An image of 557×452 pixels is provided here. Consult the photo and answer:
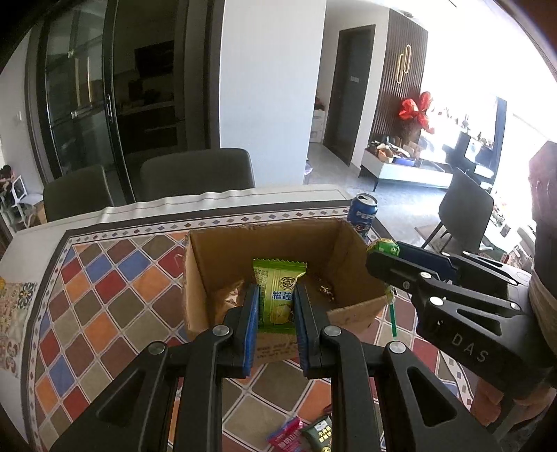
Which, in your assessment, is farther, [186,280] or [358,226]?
[358,226]

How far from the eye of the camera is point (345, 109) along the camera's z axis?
8.971 feet

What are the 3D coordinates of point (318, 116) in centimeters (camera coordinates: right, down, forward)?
(66.9, -192.8, 299.5)

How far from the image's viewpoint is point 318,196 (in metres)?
0.638

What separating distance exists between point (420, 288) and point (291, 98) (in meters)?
1.324

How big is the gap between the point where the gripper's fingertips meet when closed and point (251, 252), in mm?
180

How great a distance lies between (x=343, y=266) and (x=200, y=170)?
49.8 cm

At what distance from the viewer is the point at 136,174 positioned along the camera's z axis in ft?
7.090

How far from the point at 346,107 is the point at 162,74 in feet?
9.204

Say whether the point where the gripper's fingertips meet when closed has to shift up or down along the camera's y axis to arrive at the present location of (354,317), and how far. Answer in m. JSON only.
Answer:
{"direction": "down", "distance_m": 0.053}

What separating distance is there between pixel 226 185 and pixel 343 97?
3134 millimetres

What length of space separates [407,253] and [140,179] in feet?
2.254

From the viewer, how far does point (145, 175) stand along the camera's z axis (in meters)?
0.548

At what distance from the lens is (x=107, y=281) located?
13.51 inches

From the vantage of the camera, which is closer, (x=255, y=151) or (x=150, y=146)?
(x=255, y=151)

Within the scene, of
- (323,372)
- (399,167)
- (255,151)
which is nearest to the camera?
(323,372)

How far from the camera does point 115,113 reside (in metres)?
0.921

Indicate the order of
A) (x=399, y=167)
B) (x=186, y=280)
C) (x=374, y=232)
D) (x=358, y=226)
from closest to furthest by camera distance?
(x=186, y=280) → (x=358, y=226) → (x=374, y=232) → (x=399, y=167)

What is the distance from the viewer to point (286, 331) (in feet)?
0.362

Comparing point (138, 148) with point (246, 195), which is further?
point (138, 148)

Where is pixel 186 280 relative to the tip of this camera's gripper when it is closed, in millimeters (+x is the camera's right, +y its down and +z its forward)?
(-94, 11, 78)

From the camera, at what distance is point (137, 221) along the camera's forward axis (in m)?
0.490

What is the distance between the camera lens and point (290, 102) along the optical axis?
1117mm

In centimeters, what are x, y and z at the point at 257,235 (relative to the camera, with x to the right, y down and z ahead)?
(-2.6, -0.2, 28.8)

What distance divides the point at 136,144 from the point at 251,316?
11.472 feet

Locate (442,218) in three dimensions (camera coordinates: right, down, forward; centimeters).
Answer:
(113.4, -12.4, 113.6)

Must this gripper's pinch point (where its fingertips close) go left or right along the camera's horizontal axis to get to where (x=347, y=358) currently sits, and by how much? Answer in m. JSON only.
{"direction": "right", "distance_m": 0.025}
